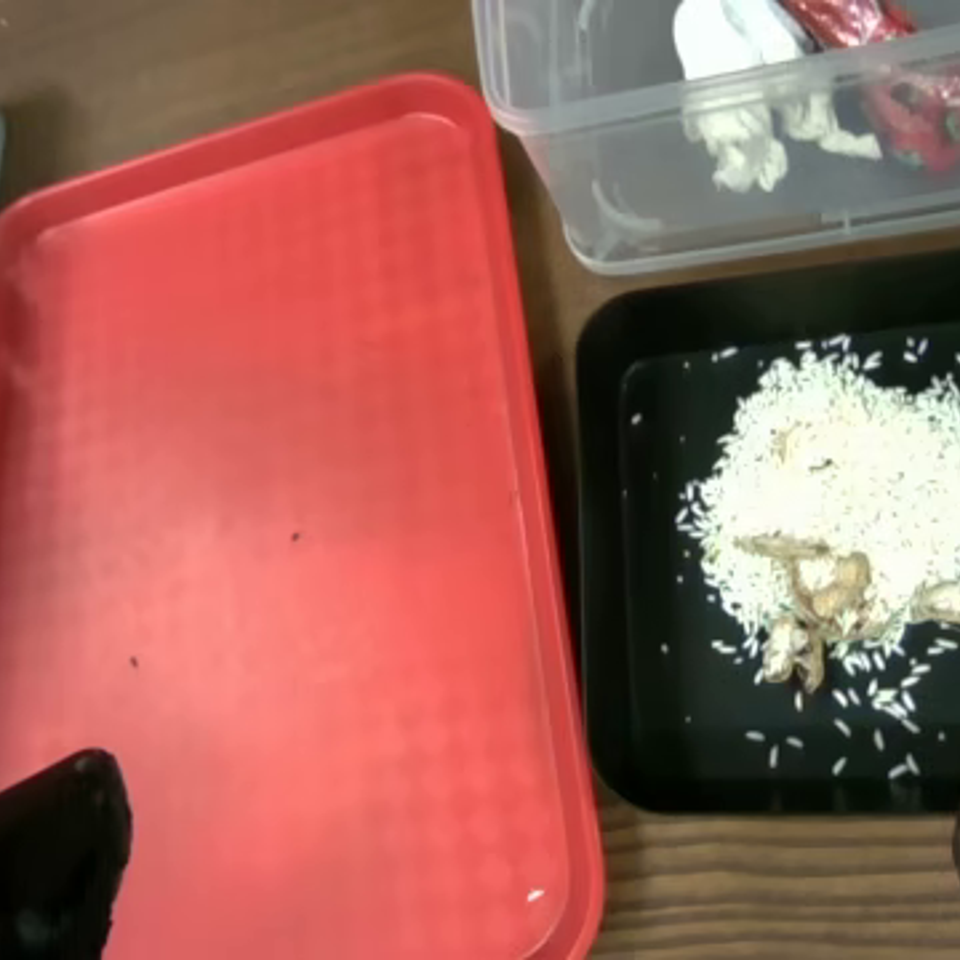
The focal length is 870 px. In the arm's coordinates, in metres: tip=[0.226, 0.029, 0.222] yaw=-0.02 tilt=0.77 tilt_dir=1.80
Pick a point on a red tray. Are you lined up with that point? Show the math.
Red tray: at (249, 585)
Where the gripper would land if lowered vertically: (689, 770)
Error right in the image ≈ -0.187 m
Error up in the image ≈ 0.074 m
Image right, in the arm's axes = (cos(yaw), sin(yaw)) = (cos(-0.02), sin(-0.02)) = (1.000, -0.020)
Image up, in the arm's axes = (-sin(yaw), cos(yaw)) = (0.020, 1.000)
Move = error right · image right + error up · image up = -0.187 · (1.000, -0.020) + 0.074 · (0.020, 1.000) = (-0.186, 0.078) m
Target = tip + move = (0.226, 0.029) + (-0.186, 0.078) = (0.040, 0.107) m
Distance to move = √((-0.186)² + 0.078²) = 0.202 m
Lined up (within 0.02 m)? 0.202 ≥ 0.02, so no
